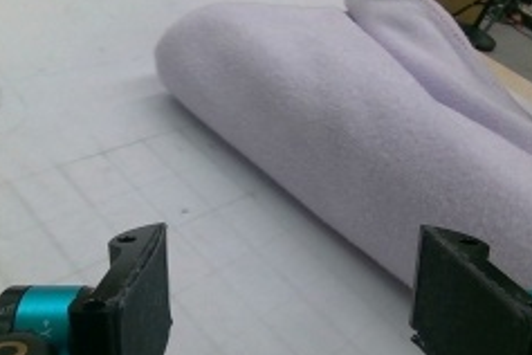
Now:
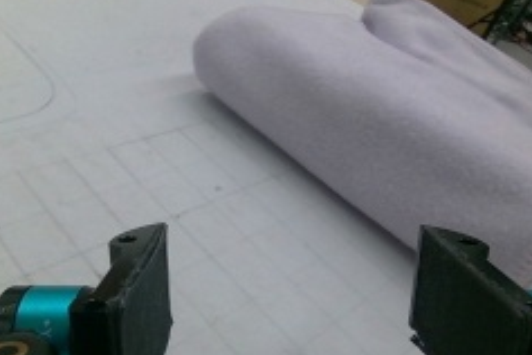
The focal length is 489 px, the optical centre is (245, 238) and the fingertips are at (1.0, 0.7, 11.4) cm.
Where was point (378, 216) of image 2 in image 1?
[363, 242]
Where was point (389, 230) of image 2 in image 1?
[376, 259]
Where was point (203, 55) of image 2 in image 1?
[165, 61]
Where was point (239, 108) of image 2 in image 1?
[207, 119]
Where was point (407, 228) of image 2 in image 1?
[395, 255]
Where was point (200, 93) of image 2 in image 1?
[169, 97]
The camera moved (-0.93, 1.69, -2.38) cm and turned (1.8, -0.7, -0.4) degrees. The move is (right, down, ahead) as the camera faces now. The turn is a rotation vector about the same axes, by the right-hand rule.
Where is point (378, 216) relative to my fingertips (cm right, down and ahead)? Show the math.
Match in image 1: (363, 242)
Lens distortion: small
Corrected for the turn = (363, 242) rotated by (-1.8, 0.7, 0.4) degrees = (369, 258)
Disparity in y = 258 − 216 = 42 px
Pixels from centre = 258 − 238 = 20 px
Depth = (focal length × move down − pixels from centre × move ahead) / disparity = (489 × 1.69 − 20 × (-2.38)) / 42 = (826.41 − (-47.6)) / 42 = 874.01 / 42 = 20.8 cm
Right of the camera = (x − centre x) × depth / focal length = (378 − 245) × 20.8 / 489 = 5.7 cm
Down from the camera = (y − centre y) × depth / focal length = (216 − 238) × 20.8 / 489 = -0.9 cm
From the fingertips = (right, down, depth) − fingertips = (5.7, -0.9, 20.8) − (1.0, 0.7, 11.4) = (4.7, -1.6, 9.4) cm
Between the fingers? no
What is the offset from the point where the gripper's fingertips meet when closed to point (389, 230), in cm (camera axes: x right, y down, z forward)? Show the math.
Match in image 1: (376, 259)
Lens distortion: small
Corrected for the turn = (376, 259) rotated by (-1.8, 0.7, 0.4) degrees = (382, 275)
Disparity in y = 275 − 230 = 45 px
Pixels from centre = 275 − 238 = 37 px
Depth = (focal length × move down − pixels from centre × move ahead) / disparity = (489 × 1.69 − 37 × (-2.38)) / 45 = (826.41 − (-88.06)) / 45 = 914.47 / 45 = 20.3 cm
Right of the camera = (x − centre x) × depth / focal length = (389 − 245) × 20.3 / 489 = 6.0 cm
Down from the camera = (y − centre y) × depth / focal length = (230 − 238) × 20.3 / 489 = -0.3 cm
From the fingertips = (right, down, depth) − fingertips = (6.0, -0.3, 20.3) − (1.0, 0.7, 11.4) = (5.0, -1.0, 8.9) cm
Between the fingers? no
